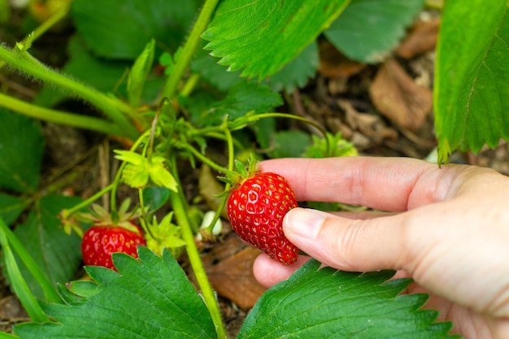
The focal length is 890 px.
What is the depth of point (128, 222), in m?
0.352
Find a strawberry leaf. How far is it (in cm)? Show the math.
Location: (341, 307)
Opposite edges: (255, 306), (450, 323)
Apparent size = sqrt((450 - 255)^2 + (323 - 306)^2) = 196 px
Real size ≈ 6.8 cm
Depth = focal length * real size / apparent size = 890 * 6.8 / 196 = 30.9 cm
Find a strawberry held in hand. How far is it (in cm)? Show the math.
Location: (263, 213)
Opposite edges: (242, 167), (285, 264)
Apparent size = sqrt((285 - 242)^2 + (264 - 167)^2) = 106 px
Real size ≈ 3.9 cm
Depth = focal length * real size / apparent size = 890 * 3.9 / 106 = 32.7 cm
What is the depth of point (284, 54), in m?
0.294
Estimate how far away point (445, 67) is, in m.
0.251
